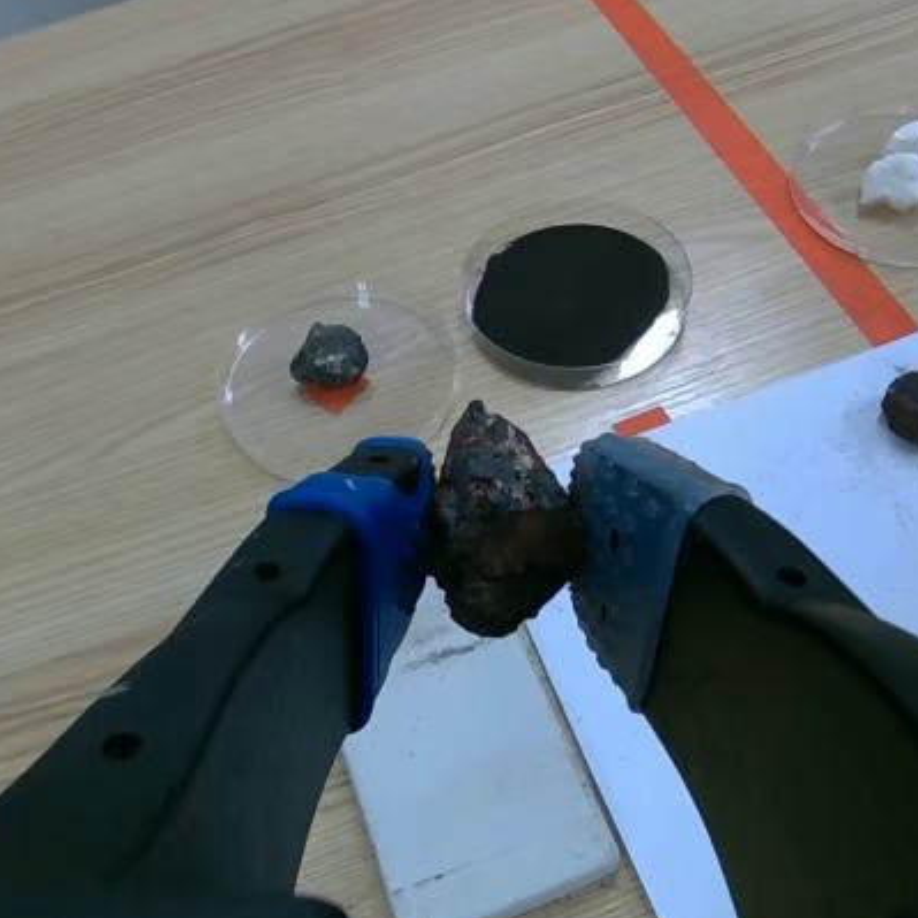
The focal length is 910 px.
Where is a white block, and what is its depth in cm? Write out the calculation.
Position in the image: (475, 774)
Edges: (357, 800), (560, 720)
Apparent size = sqrt((560 - 357)**2 + (800 - 720)**2) = 218 px
Actual size ~ 6.2 cm
Distance = focal length * actual size / apparent size = 910 * 6.2 / 218 = 25.9 cm
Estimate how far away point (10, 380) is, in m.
0.373
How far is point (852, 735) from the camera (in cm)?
8.6
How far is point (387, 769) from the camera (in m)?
0.260
